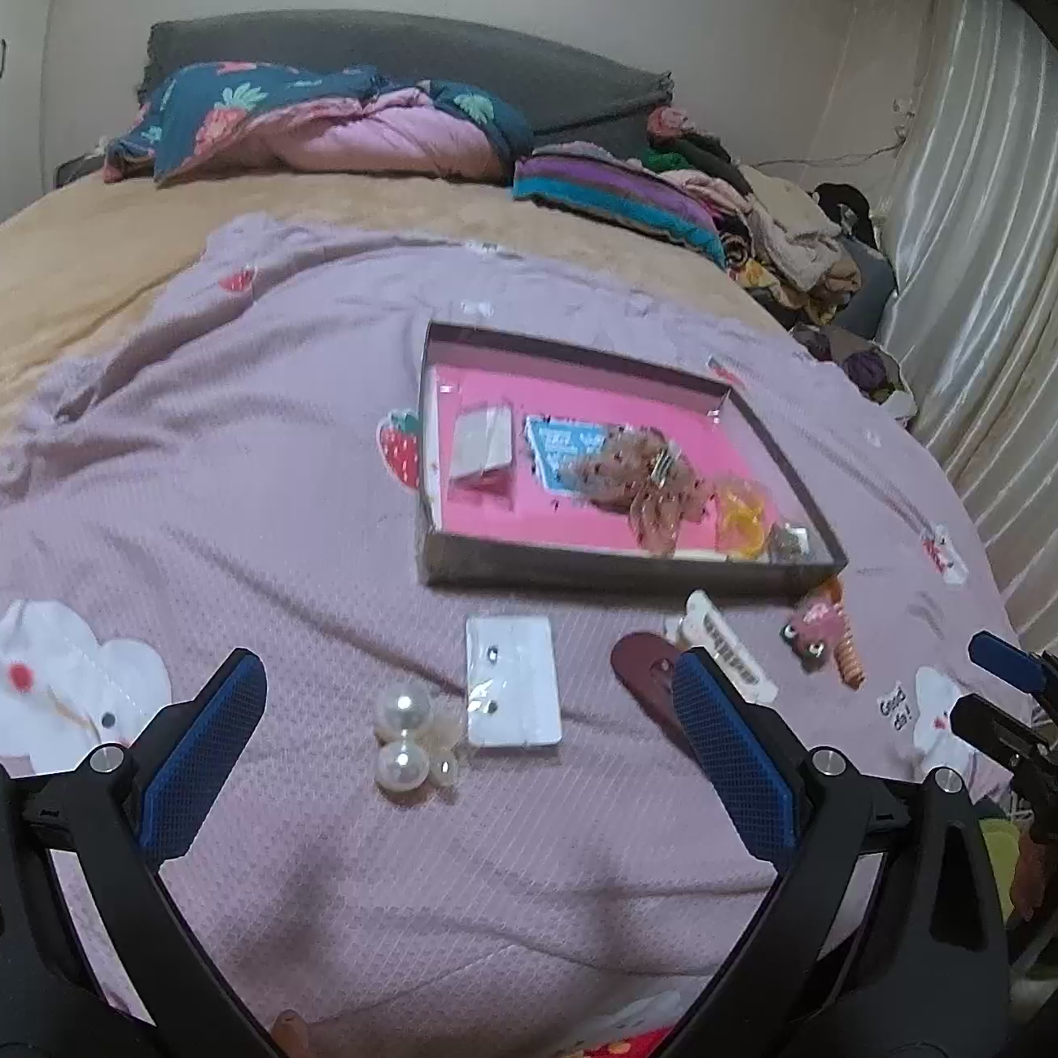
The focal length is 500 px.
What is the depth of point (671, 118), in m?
1.42
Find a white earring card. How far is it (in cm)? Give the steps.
Pixel: (516, 684)
Edge pixels: (466, 683), (557, 683)
Size in pixels = 557 − 466 = 91 px
Actual size ≈ 4.1 cm
Depth = focal length × actual size / size in pixels = 500 × 4.1 / 91 = 22.5 cm
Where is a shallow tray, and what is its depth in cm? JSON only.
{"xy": [630, 566], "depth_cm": 25.4}
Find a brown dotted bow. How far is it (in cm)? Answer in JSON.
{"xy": [638, 481], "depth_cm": 31.0}
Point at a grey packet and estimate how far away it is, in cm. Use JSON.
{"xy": [483, 444], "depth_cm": 31.3}
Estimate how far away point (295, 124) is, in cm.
84.5
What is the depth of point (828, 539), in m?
0.31
